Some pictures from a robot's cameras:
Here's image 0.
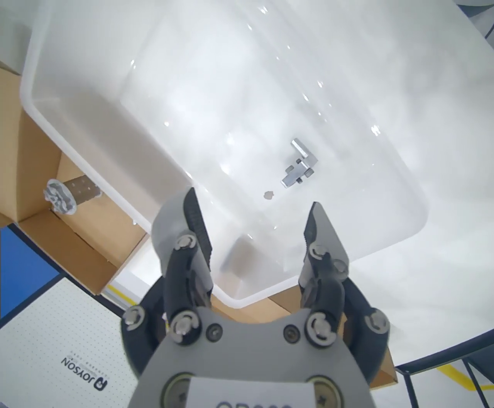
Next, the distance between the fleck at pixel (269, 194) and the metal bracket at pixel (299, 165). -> 0.050 meters.
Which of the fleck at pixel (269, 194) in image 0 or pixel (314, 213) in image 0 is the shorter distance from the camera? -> Pixel (314, 213) in image 0.
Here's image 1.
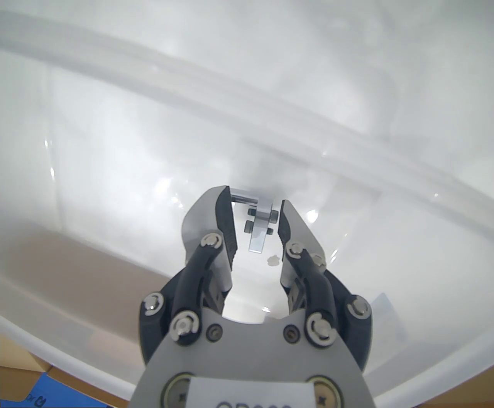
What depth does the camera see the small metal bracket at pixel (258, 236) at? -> 0.133 meters.
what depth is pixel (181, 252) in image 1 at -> 0.179 meters.
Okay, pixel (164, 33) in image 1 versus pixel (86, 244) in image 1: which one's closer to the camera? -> Pixel (164, 33) in image 1.
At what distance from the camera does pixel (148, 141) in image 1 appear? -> 0.135 meters.
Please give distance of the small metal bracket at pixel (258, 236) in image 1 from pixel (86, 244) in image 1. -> 0.187 meters.
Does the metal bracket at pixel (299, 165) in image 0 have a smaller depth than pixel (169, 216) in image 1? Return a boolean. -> False
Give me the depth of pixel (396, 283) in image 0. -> 0.243 meters.
